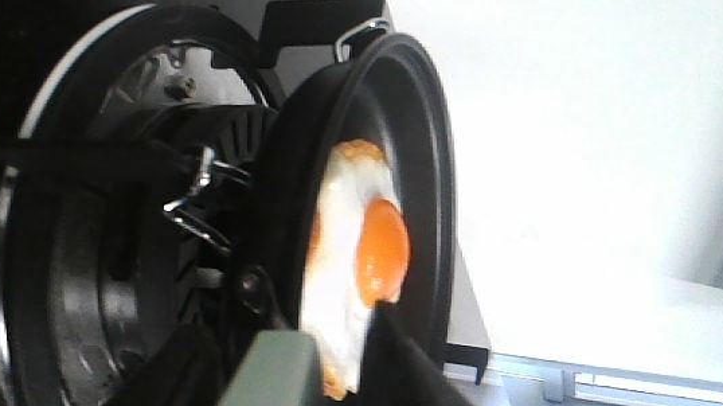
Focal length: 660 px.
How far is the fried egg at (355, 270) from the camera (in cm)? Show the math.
Physical size ≈ 9.0 cm
Endpoints: (331, 396), (379, 148)
Size in pixels = √((379 − 331)² + (396 − 148)²) = 253 px
Distance from the camera = focal length × physical size ÷ size in pixels = 660 × 9.0 ÷ 253 = 23.5 cm
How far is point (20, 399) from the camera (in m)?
0.179
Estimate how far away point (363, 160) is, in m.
0.228
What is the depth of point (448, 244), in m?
0.291
